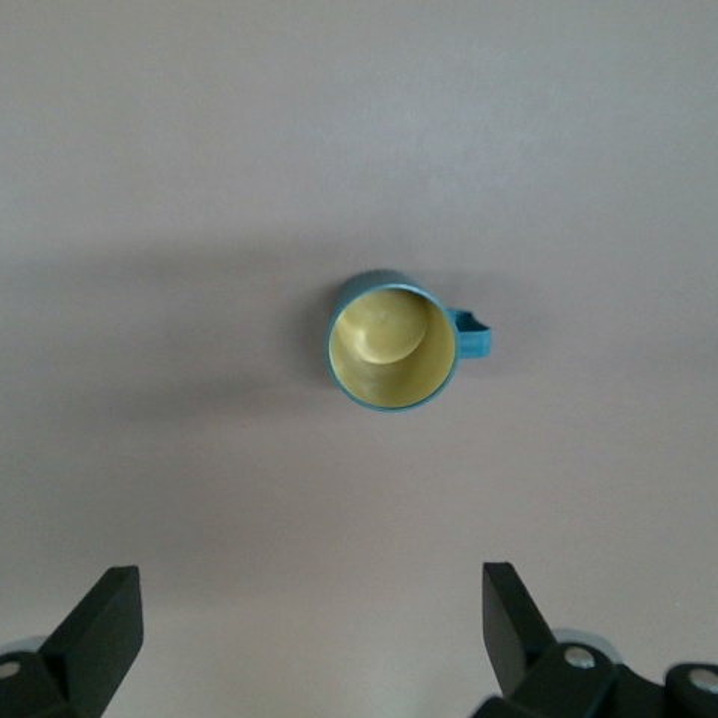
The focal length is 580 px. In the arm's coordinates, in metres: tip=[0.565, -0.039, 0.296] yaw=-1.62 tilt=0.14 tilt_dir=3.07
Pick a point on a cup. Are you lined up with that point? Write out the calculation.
Cup: at (398, 344)
Where the gripper would land: (331, 361)
Gap right in the image ~ 0.050 m
Gap up in the image ~ -0.005 m, after correcting for the viewing angle (in raw pixels, the point is above the landing spot)
Image right, in the arm's axes = (cos(yaw), sin(yaw)) = (cos(-1.62), sin(-1.62)) = (-0.049, -0.999)
Image up, in the arm's axes = (-sin(yaw), cos(yaw)) = (0.999, -0.049)
Move = gap right * image right + gap up * image up = 0.050 * (-0.049, -0.999) + (-0.005) * (0.999, -0.049) = (-0.007, -0.050) m
Target = tip + move = (0.565, -0.039) + (-0.007, -0.050) = (0.558, -0.089) m
Length of the move = sqrt((-0.007)**2 + (-0.050)**2) = 0.050 m
Lined up (within 0.02 m)? 0.050 >= 0.02, so no
